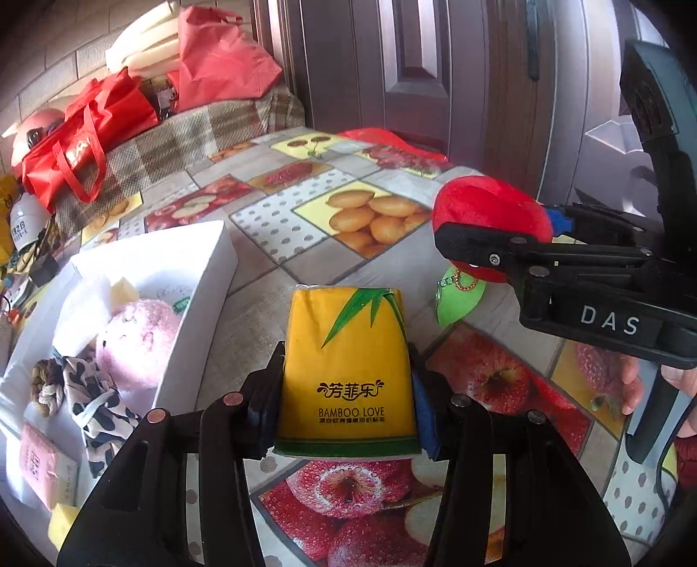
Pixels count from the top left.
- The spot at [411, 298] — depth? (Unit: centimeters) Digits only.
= 17.9
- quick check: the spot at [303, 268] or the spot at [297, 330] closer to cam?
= spot at [297, 330]
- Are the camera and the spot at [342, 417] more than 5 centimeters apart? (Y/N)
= Y
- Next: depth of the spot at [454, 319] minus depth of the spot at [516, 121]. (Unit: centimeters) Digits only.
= -15.1
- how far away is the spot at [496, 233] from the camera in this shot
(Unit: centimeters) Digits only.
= 9.8
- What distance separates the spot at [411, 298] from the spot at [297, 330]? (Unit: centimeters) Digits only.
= 9.9
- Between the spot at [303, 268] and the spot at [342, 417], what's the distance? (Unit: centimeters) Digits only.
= 14.4
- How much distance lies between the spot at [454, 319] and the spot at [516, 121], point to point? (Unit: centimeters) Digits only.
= 38.2
